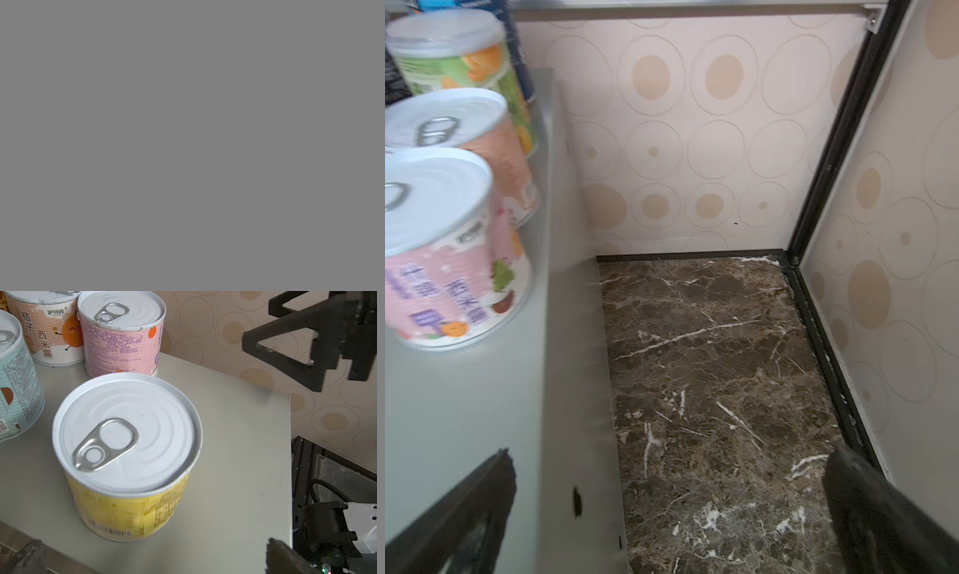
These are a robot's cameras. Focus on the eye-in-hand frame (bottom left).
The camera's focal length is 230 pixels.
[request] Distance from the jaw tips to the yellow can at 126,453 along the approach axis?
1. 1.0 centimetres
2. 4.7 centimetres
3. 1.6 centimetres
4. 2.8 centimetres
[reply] 4
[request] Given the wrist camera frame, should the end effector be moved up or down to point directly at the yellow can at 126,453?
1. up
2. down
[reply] 1
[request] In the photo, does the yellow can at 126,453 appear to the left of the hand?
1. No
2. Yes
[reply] 2
